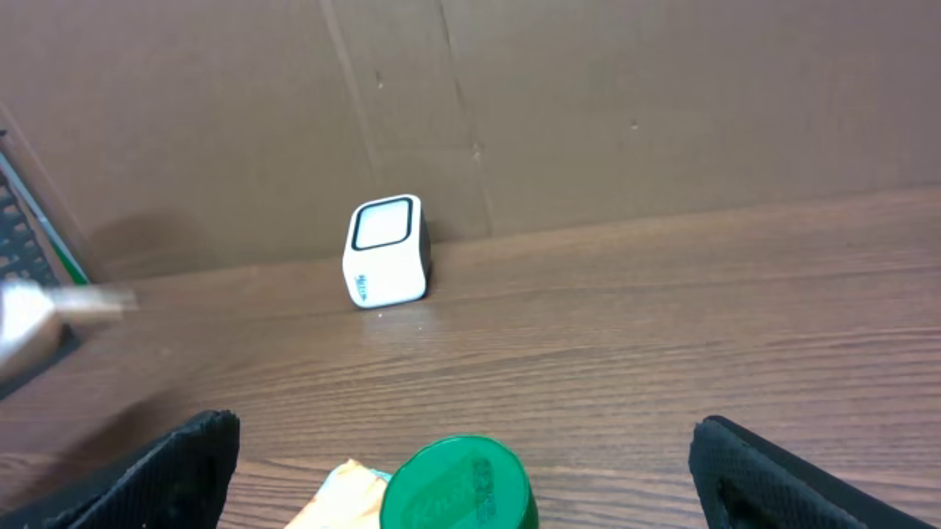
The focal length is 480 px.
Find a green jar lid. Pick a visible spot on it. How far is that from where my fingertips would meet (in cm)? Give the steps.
Where the fingertips would meet: at (465, 437), depth ≈ 9.5 cm
Green jar lid: at (459, 487), depth ≈ 20.4 cm
Ahead = object depth − fingertip depth = 20.4 − 9.5 = 10.9 cm
Right of the fingertips ≈ -0.3 cm
Down from the fingertips ≈ 6.2 cm
Distance = √(ahead² + right² + down²) = √(10.9² + (-0.3)² + 6.2²) = 12.5 cm
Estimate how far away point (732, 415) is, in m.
0.302
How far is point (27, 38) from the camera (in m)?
0.690
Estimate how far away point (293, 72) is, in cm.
61.4
